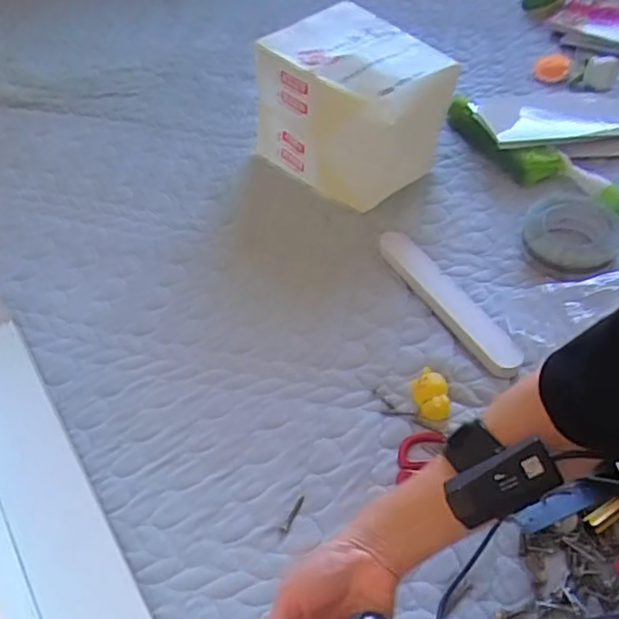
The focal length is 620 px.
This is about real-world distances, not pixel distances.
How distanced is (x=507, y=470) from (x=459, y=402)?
11.74 inches

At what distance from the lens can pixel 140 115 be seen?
1.038 m

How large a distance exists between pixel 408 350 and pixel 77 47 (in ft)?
2.803

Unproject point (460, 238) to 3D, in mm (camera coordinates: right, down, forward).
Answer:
(207, -97, 857)

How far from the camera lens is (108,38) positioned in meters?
1.086

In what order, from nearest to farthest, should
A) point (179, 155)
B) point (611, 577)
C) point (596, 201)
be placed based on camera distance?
point (611, 577)
point (596, 201)
point (179, 155)

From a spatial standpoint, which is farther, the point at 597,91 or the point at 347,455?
the point at 597,91

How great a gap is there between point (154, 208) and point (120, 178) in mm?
98

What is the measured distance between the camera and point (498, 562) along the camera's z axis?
57.6cm

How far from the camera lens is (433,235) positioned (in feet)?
2.834

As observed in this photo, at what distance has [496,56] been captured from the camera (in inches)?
47.90

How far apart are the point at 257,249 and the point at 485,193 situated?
34.2 centimetres

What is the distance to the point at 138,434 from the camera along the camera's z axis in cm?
66.9

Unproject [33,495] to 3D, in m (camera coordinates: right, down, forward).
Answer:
(-0.271, 0.182, 0.601)

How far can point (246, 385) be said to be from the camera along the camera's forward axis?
0.705 metres

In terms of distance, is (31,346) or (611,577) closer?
(611,577)

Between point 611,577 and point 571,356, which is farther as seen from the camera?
point 611,577

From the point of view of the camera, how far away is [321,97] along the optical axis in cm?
82.2

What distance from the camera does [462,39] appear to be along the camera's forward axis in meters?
1.230

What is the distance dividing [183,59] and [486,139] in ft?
1.786

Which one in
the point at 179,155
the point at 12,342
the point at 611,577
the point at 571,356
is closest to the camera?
the point at 571,356

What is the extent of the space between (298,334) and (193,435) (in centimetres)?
17.9

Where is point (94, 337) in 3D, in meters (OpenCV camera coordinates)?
(-0.263, 0.035, 0.749)
